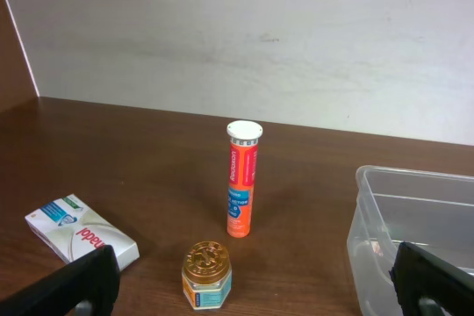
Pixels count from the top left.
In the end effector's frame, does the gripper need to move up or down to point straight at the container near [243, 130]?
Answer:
down
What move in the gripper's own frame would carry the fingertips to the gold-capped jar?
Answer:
4.3 centimeters left; 11.3 centimeters down; 10.1 centimeters forward
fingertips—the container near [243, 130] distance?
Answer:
roughly 19.3 centimeters
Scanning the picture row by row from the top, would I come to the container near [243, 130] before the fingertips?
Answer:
yes
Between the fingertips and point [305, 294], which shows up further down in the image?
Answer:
point [305, 294]
